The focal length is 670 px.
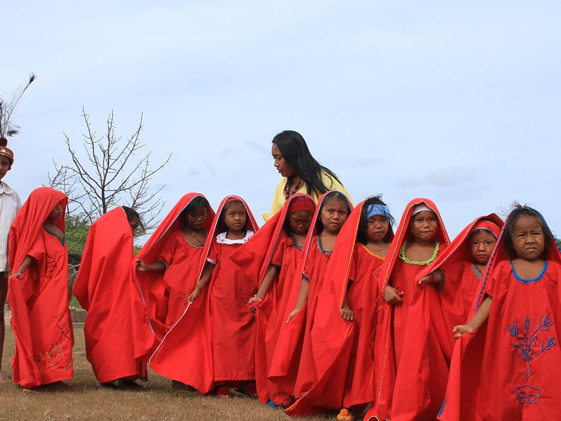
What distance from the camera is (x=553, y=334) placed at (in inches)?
170

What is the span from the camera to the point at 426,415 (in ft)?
15.7

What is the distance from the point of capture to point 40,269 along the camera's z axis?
612cm

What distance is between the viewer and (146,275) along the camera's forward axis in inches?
255

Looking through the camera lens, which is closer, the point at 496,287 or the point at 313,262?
the point at 496,287

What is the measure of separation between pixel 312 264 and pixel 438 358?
1343mm

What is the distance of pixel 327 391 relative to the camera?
5.21 metres

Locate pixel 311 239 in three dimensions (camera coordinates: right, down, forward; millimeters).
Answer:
(269, 247, 5760)

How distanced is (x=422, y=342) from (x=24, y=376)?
3342mm

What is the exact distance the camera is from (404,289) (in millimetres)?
5128

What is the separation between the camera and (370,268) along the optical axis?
540 cm

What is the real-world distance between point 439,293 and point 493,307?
592 millimetres

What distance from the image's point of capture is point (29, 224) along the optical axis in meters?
6.16

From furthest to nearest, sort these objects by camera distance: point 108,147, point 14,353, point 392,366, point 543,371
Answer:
point 108,147 > point 14,353 > point 392,366 > point 543,371

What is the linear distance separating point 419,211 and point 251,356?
2.09 metres

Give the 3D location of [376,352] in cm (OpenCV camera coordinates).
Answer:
(74, 109, 518)

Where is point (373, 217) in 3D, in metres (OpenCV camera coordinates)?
(0.76, 0.06, 5.45)

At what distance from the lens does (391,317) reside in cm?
516

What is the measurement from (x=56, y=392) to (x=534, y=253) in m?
4.07

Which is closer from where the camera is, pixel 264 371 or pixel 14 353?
pixel 264 371

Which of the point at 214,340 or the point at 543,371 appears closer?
the point at 543,371

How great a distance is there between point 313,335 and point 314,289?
460mm

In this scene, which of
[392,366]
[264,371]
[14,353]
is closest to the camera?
[392,366]
